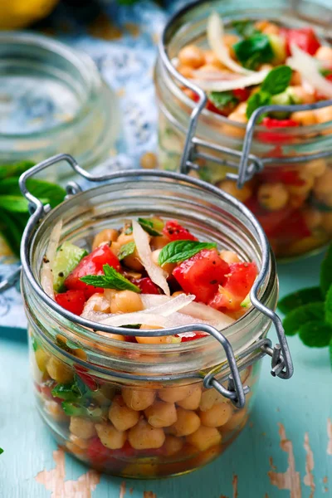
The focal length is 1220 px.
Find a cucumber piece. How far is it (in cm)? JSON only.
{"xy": [65, 262], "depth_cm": 49.1}
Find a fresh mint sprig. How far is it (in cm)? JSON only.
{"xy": [109, 280], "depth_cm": 46.0}
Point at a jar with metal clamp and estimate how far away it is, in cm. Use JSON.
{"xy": [134, 373], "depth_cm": 44.5}
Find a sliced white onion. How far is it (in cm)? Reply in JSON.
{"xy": [192, 310], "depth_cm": 45.9}
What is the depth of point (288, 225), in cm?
57.8
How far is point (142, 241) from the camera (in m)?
0.484
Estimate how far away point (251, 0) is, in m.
0.632
